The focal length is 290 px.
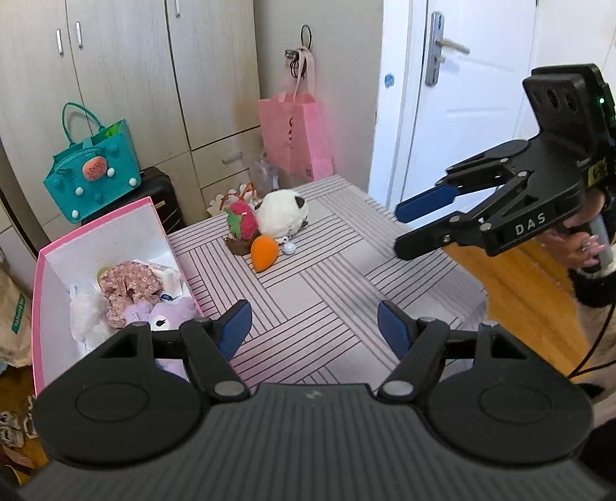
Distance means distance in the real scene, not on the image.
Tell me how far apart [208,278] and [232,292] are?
47 mm

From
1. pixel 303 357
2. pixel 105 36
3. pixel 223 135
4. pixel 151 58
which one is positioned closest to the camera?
pixel 303 357

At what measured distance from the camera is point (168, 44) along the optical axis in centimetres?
74.4

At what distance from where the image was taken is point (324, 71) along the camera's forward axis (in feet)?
2.470

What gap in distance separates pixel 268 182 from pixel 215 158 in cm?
25.7

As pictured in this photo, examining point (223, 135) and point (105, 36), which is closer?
point (105, 36)

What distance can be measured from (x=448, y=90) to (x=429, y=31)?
0.216 m

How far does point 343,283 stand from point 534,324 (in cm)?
119.1

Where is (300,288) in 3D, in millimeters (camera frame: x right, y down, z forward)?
(-15, 69, 391)

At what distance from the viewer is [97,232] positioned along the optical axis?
333 mm

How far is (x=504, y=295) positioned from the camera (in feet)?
3.679

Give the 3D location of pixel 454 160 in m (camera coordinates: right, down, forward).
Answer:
(0.531, -0.287, 0.946)

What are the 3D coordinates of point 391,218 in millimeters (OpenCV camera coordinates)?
(145, -35, 505)

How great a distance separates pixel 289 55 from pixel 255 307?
77.3 cm

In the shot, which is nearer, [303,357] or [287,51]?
[303,357]

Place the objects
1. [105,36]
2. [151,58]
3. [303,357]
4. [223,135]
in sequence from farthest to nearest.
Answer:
[223,135] > [151,58] > [105,36] > [303,357]

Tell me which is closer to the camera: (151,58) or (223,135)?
(151,58)

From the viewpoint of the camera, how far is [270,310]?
1.194 feet

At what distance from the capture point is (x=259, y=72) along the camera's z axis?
3.501 feet

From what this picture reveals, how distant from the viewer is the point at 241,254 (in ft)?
1.428

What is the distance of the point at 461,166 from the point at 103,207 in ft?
3.155

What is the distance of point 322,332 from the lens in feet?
1.117

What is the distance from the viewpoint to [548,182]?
0.431ft
